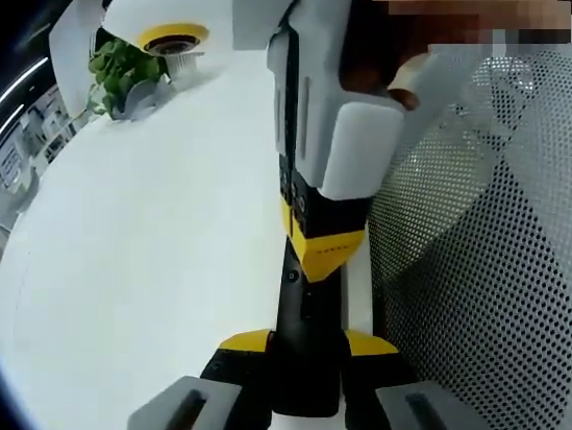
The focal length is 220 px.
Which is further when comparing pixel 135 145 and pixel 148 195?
pixel 135 145

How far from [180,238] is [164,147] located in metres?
0.18

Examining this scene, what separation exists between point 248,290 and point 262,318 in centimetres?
2.2

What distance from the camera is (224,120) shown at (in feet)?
0.99

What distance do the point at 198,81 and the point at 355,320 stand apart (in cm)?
62.6

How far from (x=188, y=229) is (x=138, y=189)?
0.12 metres

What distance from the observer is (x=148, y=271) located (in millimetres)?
159

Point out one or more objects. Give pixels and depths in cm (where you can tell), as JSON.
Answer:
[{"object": "slim black remote", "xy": [303, 318], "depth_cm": 10.7}, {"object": "small green plant", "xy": [121, 70]}, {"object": "white table", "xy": [142, 266], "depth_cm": 16.3}]

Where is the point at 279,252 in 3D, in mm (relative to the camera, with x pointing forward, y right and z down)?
(160, -5, 27)

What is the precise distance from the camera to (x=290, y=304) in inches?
4.86

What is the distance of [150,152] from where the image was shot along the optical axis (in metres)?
0.28

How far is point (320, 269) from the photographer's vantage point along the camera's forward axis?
106 millimetres

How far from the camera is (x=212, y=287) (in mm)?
147

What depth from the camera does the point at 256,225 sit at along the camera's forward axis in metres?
0.18

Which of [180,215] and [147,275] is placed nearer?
[147,275]

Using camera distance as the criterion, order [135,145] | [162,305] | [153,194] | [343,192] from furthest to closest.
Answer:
[135,145]
[153,194]
[162,305]
[343,192]

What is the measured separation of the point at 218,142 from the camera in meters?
0.26

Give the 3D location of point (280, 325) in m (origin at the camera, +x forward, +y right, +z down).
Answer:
(0.107, -0.004, 0.058)
